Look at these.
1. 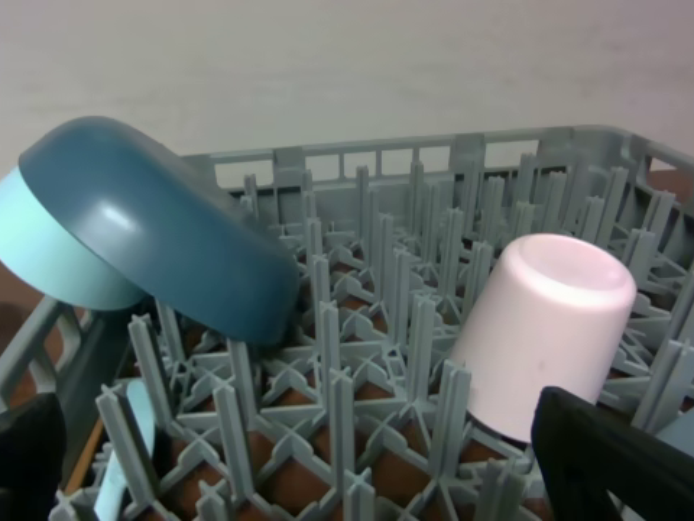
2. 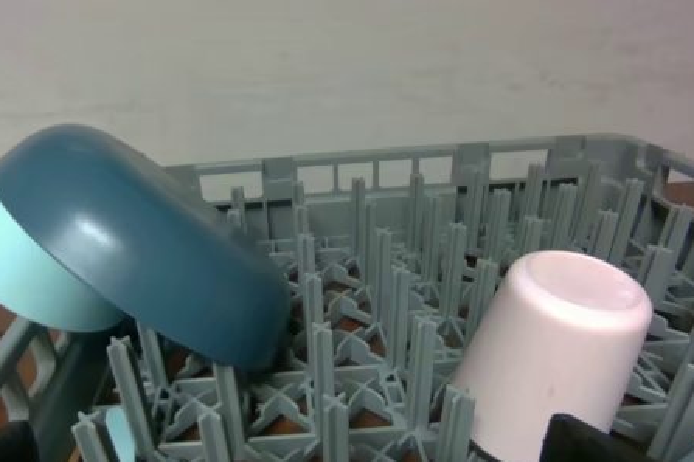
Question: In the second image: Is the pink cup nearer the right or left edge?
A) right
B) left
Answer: A

